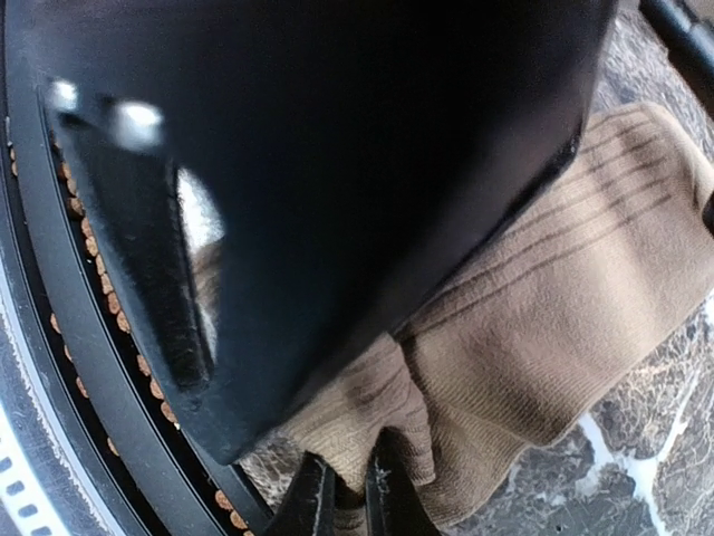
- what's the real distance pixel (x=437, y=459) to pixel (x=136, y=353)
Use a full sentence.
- The distance of pixel (x=437, y=459) from pixel (x=136, y=353) is about 9.8 centimeters.
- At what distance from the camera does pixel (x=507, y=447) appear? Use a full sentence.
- The range from the camera to pixel (x=507, y=447) is 9.5 centimeters.
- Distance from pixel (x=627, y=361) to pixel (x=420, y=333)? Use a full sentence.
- Measured point to point, pixel (x=420, y=333) and pixel (x=627, y=361) are 7.0 centimeters apart.
